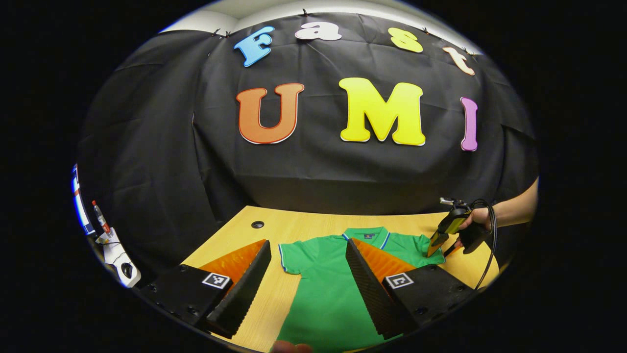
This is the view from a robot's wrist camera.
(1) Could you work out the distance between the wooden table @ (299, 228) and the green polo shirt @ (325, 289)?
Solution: ~4.5 inches.
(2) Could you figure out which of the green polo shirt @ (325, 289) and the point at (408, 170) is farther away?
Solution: The point at (408, 170).
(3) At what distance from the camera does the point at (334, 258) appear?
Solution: ~5.8 inches.
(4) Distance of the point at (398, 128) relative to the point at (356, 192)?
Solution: ~5.0 inches.
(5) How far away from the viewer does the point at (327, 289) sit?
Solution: ~4.3 inches.
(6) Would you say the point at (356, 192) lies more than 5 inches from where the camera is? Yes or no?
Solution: Yes.
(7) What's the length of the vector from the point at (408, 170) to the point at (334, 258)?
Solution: ~6.8 inches.
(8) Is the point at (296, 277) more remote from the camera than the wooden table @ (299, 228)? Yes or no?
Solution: No.
